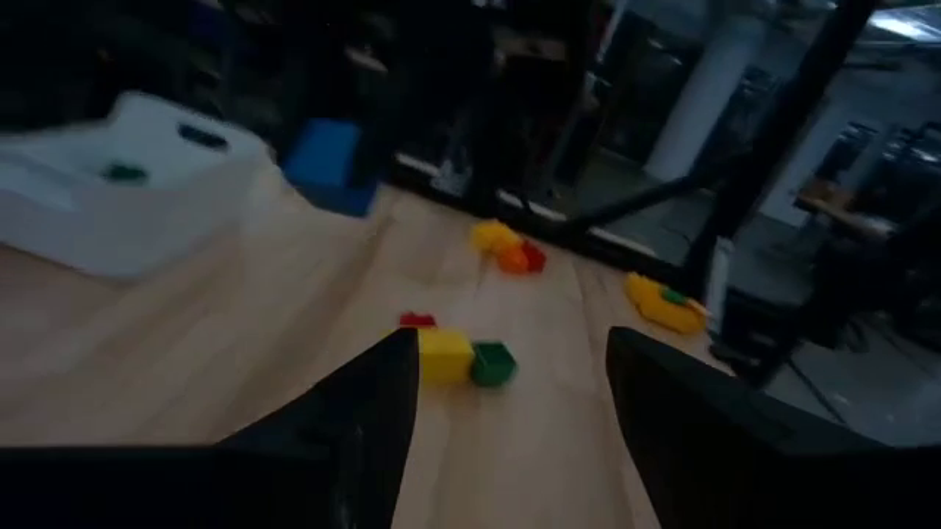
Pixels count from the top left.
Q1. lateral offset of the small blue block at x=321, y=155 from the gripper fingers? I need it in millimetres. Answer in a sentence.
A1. The arm's lateral step to align the jaws with the small blue block at x=321, y=155 is 74 mm to the left.

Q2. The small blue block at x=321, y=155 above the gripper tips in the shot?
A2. Yes.

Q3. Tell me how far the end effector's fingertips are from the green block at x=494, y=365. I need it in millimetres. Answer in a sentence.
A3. Right now, the green block at x=494, y=365 is 285 mm from the gripper tips.

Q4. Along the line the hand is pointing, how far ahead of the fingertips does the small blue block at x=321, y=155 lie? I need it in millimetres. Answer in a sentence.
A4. The small blue block at x=321, y=155 lies ahead of the gripper tips, along the gripper axis, by 105 mm.

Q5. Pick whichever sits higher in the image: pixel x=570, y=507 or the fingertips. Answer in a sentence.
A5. In the image, the fingertips appear higher than pixel x=570, y=507.

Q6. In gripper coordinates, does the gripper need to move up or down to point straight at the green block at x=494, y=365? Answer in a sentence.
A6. In the gripper's frame, pointing straight at the green block at x=494, y=365 requires the gripper to move down.

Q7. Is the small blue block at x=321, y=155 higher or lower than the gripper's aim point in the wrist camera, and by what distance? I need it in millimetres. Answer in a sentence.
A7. Seen from the wrist camera, the small blue block at x=321, y=155 sits off the gripper axis vertically, at 32 mm up.

